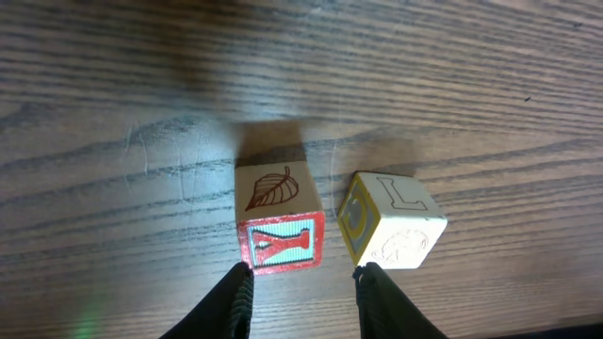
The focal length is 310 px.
If the robot clears objects from right to left in the image, which does it pick first, the small red-framed wooden cube at 281,226 or the whitish wooden cube at 396,226?

the whitish wooden cube

Suppose the camera were aimed squarely at the small red-framed wooden cube at 281,226. Which way, left or right, should it pan to center the whitish wooden cube at 396,226?

right

